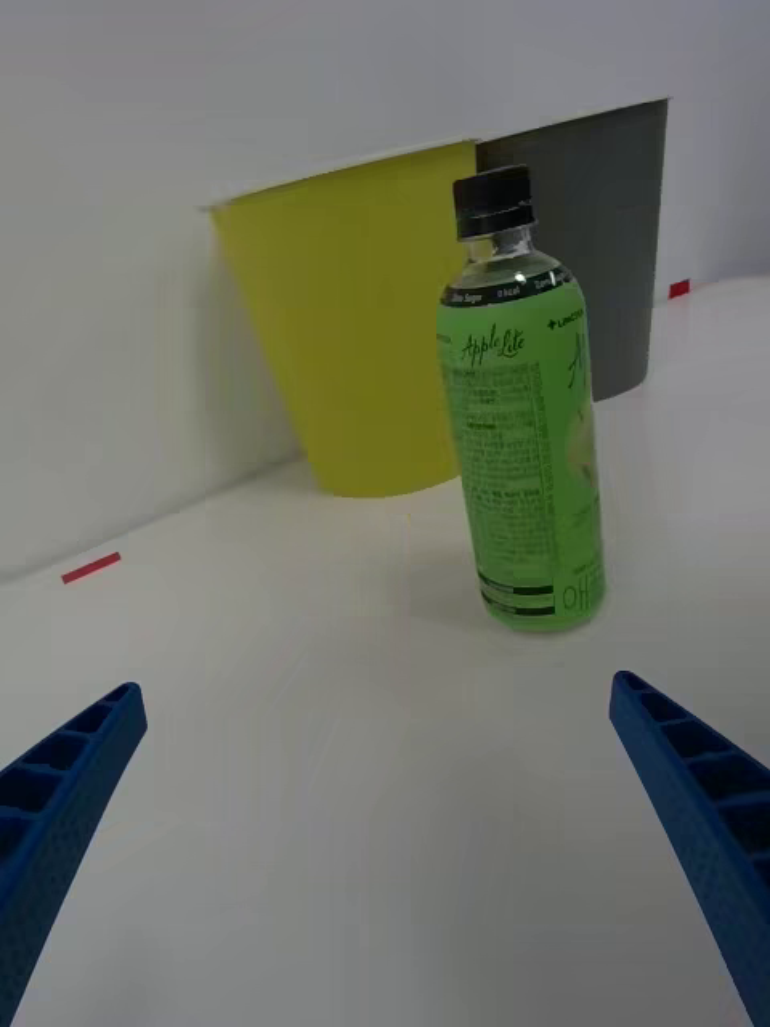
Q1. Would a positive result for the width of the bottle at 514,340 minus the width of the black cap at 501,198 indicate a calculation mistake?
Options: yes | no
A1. no

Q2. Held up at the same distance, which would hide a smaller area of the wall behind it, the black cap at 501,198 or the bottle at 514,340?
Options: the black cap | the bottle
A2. the black cap

